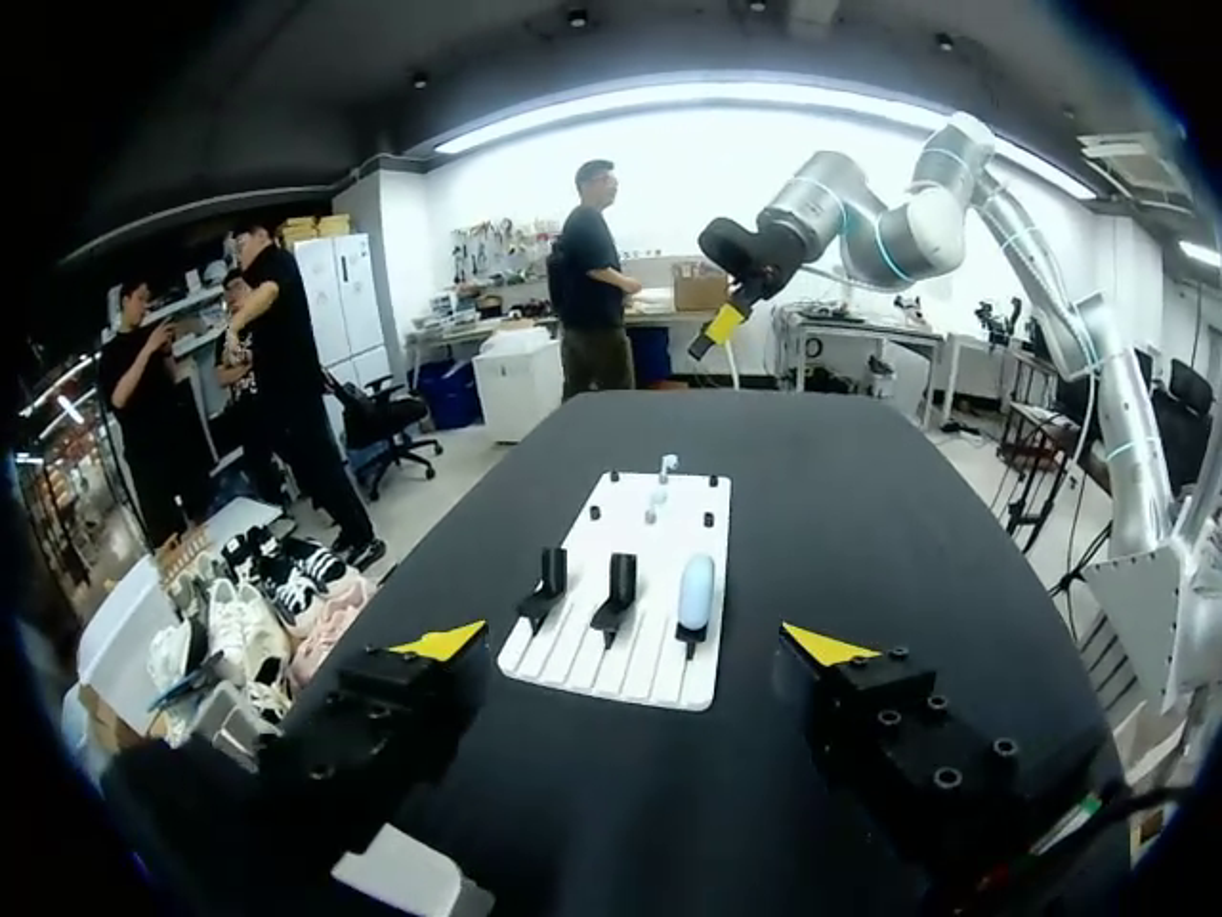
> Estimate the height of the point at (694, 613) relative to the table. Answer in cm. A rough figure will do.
4 cm
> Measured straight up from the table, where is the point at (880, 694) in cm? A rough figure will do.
18 cm
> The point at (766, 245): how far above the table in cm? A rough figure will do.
28 cm
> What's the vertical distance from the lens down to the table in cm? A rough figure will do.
25 cm
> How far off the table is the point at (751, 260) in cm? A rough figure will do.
26 cm
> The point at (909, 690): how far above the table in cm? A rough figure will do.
18 cm
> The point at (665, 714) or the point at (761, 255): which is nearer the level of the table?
The point at (665, 714)
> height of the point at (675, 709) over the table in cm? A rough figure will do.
0 cm
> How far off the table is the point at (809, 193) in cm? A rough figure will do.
36 cm
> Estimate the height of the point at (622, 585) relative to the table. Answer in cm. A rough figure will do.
3 cm
